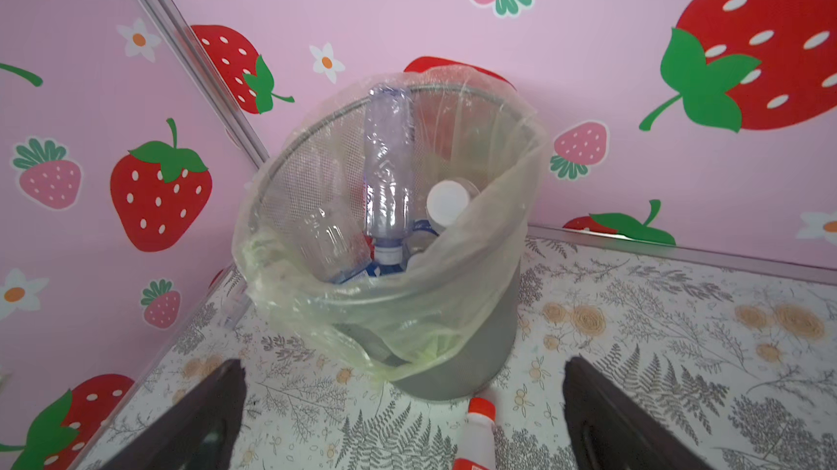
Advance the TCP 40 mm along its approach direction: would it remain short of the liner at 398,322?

yes

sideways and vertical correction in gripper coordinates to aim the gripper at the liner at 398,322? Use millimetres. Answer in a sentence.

You'd move 2 mm left and 80 mm down.

